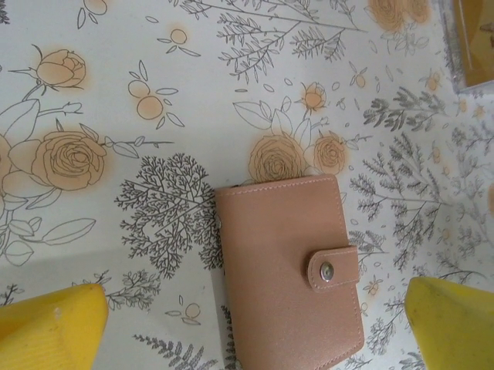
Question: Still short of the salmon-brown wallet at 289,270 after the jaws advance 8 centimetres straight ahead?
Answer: no

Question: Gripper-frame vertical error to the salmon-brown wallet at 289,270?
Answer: down: 3.4 centimetres

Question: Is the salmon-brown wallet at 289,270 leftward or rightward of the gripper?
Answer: right

